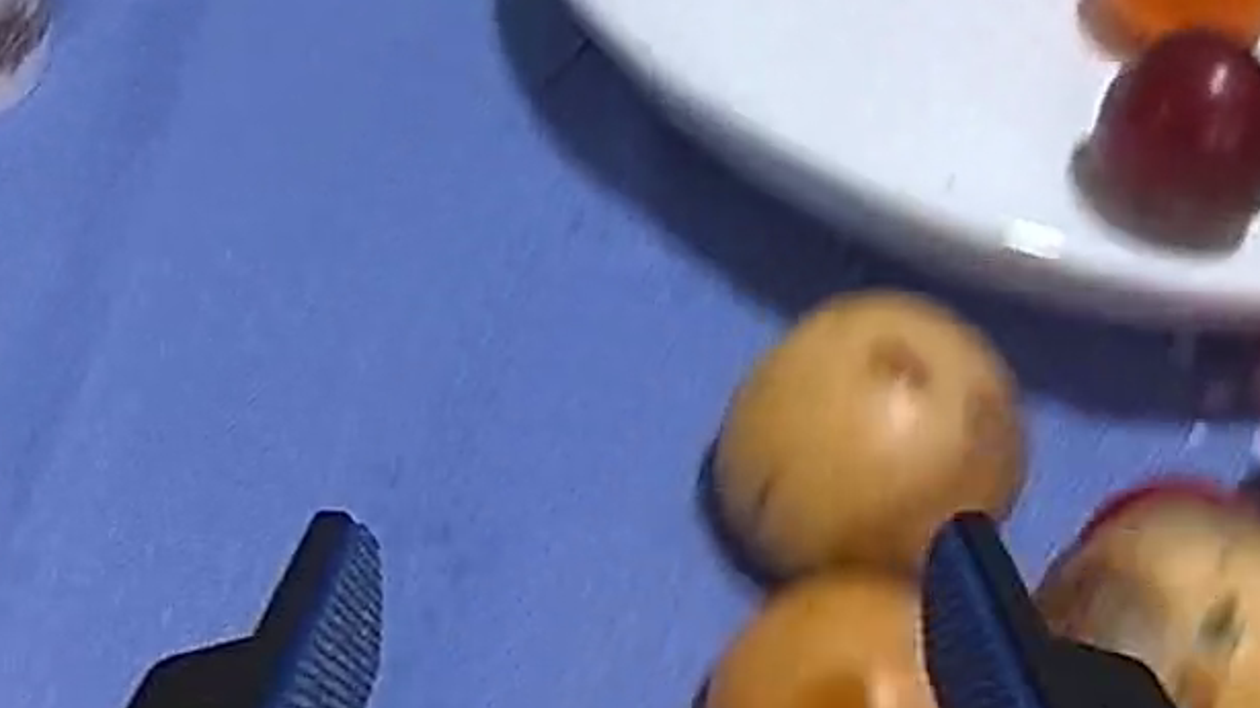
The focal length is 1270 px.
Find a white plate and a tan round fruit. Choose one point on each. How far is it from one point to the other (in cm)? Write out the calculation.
White plate: pixel (854, 31), depth ≈ 28.8 cm
Tan round fruit: pixel (877, 421), depth ≈ 16.9 cm
Offset in the image plane ≈ 7.4 cm
Depth offset = 28.8 − 16.9 = 11.9 cm
Total distance = √(offset in the image plane² + depth offset²) = √(7.4² + 11.9²) = 14.0 cm
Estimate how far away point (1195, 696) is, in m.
0.127
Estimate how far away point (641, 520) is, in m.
0.191
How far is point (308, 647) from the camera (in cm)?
9.7
